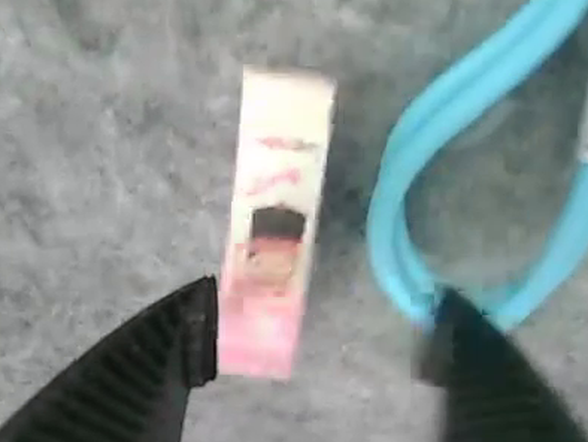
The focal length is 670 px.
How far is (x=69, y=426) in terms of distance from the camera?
9.1 cm

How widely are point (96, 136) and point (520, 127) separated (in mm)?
88

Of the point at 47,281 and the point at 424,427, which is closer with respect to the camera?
the point at 47,281

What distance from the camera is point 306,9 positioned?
126mm

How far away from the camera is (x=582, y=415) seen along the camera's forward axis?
0.18 m

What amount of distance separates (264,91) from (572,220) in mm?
75

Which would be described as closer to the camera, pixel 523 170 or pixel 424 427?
pixel 523 170

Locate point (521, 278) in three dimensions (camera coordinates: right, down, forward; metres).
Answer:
(0.052, 0.013, 0.156)

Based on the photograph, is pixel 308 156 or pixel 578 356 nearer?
pixel 308 156

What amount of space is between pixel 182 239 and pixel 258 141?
0.150 ft

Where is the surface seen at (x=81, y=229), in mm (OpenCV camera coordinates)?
(-48, 2, 152)

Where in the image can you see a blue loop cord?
(446, 181)

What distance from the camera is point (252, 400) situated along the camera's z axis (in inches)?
7.04

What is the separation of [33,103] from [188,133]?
0.03 m

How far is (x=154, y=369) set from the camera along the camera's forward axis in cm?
10.6

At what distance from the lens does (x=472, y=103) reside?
0.13 metres

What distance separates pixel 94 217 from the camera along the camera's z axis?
0.15 metres

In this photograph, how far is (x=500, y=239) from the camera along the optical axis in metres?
0.15
